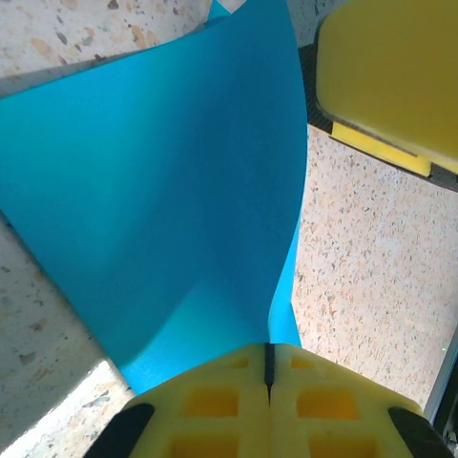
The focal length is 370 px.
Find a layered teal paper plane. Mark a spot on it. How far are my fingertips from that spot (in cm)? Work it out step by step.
Where the fingertips would meet: pixel (270, 365), depth ≈ 9.3 cm
Layered teal paper plane: pixel (145, 172), depth ≈ 9.8 cm
Ahead = object depth - fingertip depth = 9.8 - 9.3 = 0.5 cm
Right of the fingertips ≈ -3.3 cm
Down from the fingertips ≈ -4.9 cm
Distance = sqrt(ahead^2 + right^2 + down^2) = sqrt(0.5^2 + (-3.3)^2 + (-4.9)^2) = 5.9 cm
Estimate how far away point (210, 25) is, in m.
0.109
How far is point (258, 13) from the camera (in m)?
0.109
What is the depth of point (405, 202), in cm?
24.4
